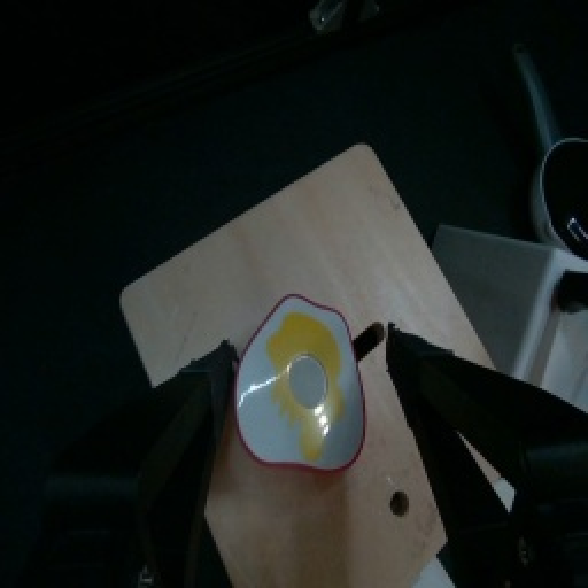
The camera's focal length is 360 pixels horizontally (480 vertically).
> For this image, determine the depth of the spot at column 476, row 545. Report lengths in cm.
9.9
> What distance is the spot at column 545, row 455 from the camera at? Report lengths in cm.
7.2
> Distance between the spot at column 476, row 545 and the spot at column 97, row 501 please
Report lengths in cm.
9.6
> From where this photo was taken, how far away is the spot at column 543, row 501? Report lengths in cm.
7.1
